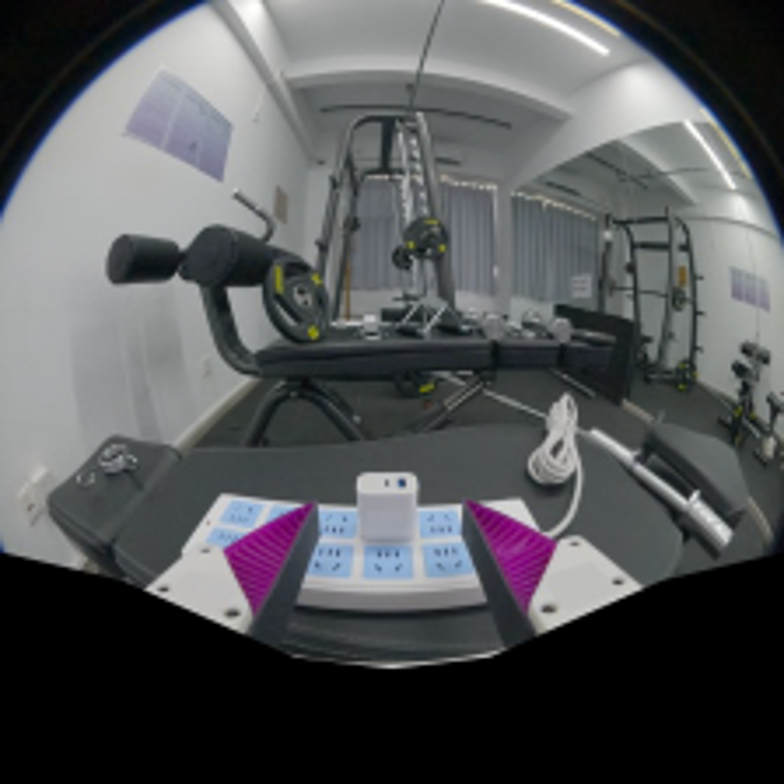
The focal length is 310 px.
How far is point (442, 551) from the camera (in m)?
0.211
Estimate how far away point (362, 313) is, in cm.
443.6
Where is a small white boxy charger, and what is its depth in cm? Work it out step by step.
Pixel: (386, 505)
Endpoints: (358, 507), (414, 507)
Size in pixels = 414 − 358 = 56 px
True size ≈ 4.1 cm
Distance from the camera = focal length × true size ÷ size in pixels = 310 × 4.1 ÷ 56 = 22.7 cm
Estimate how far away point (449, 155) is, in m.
3.350
